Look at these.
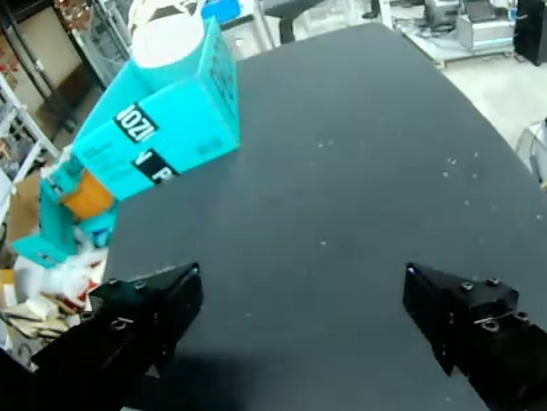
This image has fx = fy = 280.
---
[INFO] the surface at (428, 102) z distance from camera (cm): 38.8
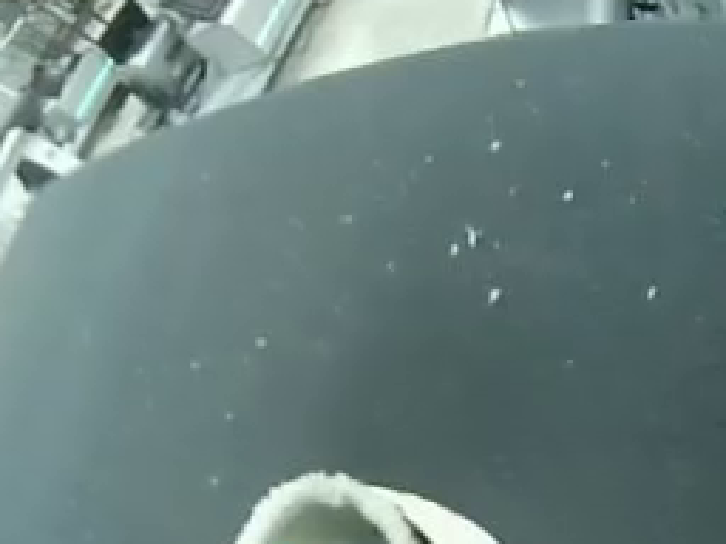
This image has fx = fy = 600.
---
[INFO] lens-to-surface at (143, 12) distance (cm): 210.0
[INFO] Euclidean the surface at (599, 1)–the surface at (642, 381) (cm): 88.0
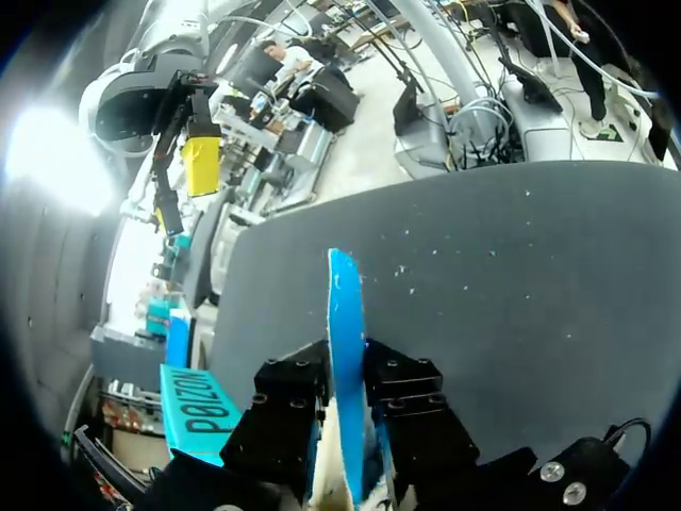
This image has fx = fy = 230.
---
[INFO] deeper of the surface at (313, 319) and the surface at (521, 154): surface at (521, 154)
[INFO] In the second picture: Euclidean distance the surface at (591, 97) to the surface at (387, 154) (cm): 8.6
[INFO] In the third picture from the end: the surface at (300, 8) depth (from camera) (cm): 107.1
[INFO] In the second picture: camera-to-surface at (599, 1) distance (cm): 82.8
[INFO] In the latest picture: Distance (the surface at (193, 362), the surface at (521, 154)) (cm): 194.5
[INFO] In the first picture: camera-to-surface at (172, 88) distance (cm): 37.0
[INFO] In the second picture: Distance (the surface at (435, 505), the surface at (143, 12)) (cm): 240.3
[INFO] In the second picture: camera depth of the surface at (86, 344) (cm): 34.6
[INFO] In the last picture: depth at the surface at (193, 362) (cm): 99.2
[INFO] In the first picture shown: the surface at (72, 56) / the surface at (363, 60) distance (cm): 384.7
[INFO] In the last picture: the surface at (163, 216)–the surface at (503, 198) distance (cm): 31.4
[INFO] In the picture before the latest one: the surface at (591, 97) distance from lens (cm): 19.7
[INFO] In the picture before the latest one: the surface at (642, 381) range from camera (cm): 14.4
